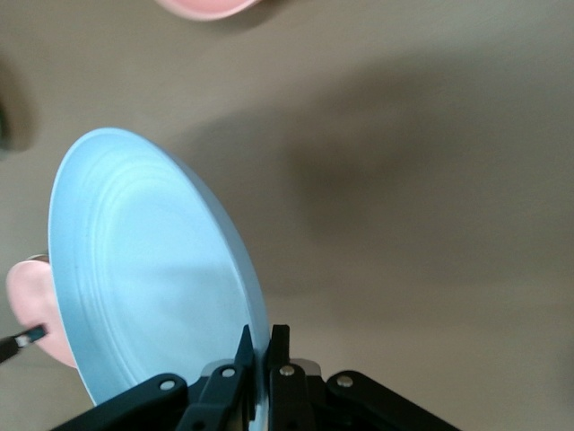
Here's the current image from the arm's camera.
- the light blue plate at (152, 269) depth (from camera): 21.7 cm
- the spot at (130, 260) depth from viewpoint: 22.6 cm
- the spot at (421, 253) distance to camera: 32.1 cm
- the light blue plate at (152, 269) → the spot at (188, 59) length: 22.0 cm
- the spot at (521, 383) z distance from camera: 33.4 cm
